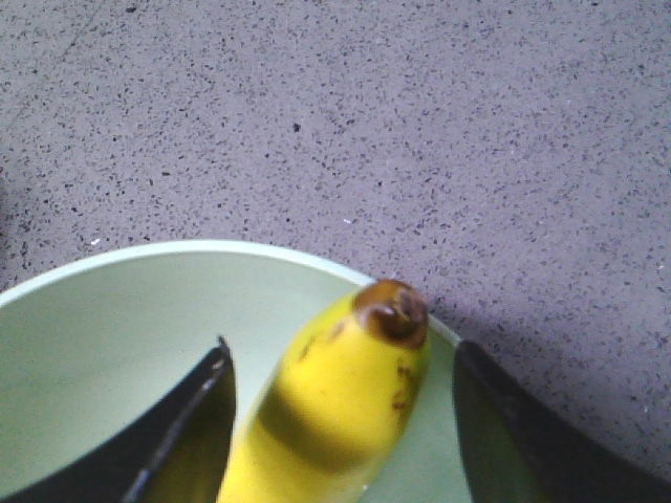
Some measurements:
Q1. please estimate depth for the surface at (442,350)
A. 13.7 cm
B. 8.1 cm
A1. A. 13.7 cm

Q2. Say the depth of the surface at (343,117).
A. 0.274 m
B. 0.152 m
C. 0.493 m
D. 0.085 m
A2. A. 0.274 m

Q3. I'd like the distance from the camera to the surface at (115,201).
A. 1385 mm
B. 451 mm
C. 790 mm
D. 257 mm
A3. D. 257 mm

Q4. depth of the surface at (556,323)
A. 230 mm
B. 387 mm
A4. A. 230 mm

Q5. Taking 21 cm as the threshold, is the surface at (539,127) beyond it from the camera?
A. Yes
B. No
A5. A. Yes

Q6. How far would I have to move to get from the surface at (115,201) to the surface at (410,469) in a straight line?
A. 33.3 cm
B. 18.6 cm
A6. B. 18.6 cm

